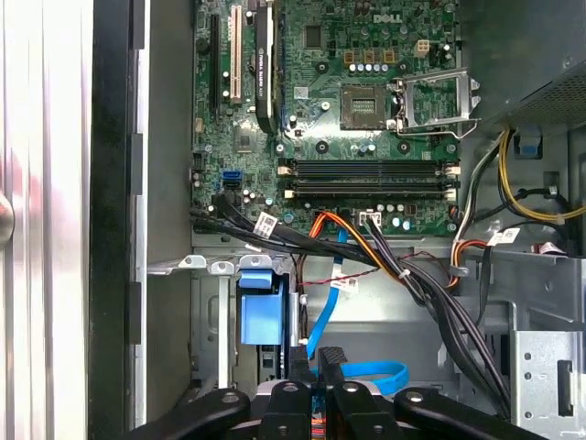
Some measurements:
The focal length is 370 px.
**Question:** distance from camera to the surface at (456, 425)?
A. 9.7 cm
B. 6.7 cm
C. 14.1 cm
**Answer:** A

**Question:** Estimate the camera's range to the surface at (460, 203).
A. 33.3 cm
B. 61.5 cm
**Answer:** A

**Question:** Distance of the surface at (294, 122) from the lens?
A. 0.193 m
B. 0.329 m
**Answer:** B

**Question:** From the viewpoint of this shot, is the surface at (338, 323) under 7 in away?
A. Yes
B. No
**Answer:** B

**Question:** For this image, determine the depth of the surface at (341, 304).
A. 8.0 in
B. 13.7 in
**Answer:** B

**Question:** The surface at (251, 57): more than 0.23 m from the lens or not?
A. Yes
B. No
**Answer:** A

